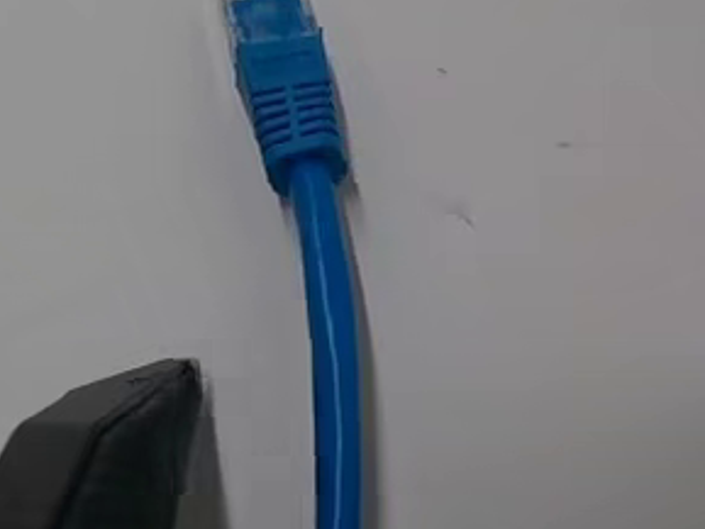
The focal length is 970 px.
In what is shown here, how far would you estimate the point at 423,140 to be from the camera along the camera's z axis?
12.6 centimetres

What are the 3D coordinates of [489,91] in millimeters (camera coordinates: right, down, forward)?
(19, -23, 130)

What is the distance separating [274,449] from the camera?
0.336 feet

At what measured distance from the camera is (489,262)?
0.381 ft

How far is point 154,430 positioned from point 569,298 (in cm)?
5.3

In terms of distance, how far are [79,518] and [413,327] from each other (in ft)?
0.171

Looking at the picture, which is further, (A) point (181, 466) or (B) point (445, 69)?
(B) point (445, 69)

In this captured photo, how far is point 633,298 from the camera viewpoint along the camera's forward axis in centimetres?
11.2

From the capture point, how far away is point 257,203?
12.1 cm

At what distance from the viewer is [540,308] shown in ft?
0.368

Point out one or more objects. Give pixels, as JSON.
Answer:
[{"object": "blue cable", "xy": [332, 518]}]

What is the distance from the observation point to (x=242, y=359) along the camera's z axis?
0.109 m

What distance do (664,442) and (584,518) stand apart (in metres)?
0.013

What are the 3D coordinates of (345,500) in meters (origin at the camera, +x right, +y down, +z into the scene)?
(-0.001, 0.022, 0.088)

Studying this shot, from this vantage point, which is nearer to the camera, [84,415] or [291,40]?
[84,415]

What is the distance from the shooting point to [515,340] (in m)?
0.110

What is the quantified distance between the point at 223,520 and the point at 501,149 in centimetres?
5.9

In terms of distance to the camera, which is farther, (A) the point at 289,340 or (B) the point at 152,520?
(A) the point at 289,340
